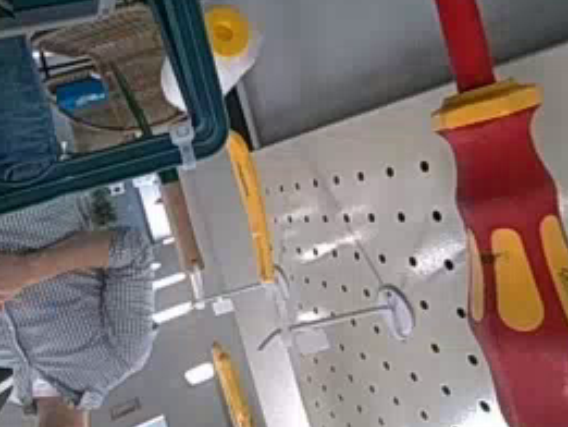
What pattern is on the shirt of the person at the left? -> Small checks
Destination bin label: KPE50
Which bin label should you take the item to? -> The item should go to the bin labelled KPE50.
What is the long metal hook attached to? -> The white perforated panel
Determine the distance from the spot at (525, 31) to the point located at (183, 42). In centimeters, please. -> approx. 16.7cm
how far is it the spot at (186, 412) to the checked shirt located at (51, 297)
In centimeters, please. -> approx. 278.0cm
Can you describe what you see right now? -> You see a red and yellow screwdriver-like tool close up in front of a white perforated panel with a metal hook, and a person in a checked shirt at the left.
